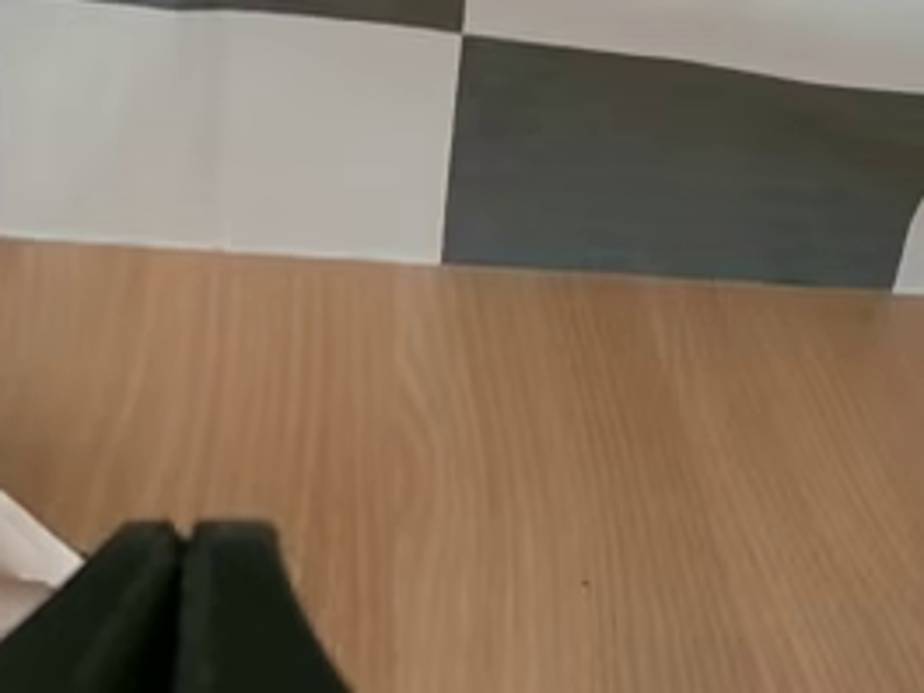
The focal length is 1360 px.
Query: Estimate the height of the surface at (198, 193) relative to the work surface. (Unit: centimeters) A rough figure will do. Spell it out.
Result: Two centimetres
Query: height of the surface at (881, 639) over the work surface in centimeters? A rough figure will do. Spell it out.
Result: Zero centimetres
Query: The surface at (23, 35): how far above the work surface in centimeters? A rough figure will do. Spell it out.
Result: Seven centimetres
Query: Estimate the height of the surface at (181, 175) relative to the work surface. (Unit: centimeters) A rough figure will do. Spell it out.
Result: Three centimetres
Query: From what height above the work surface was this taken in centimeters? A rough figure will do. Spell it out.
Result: Twenty-four centimetres
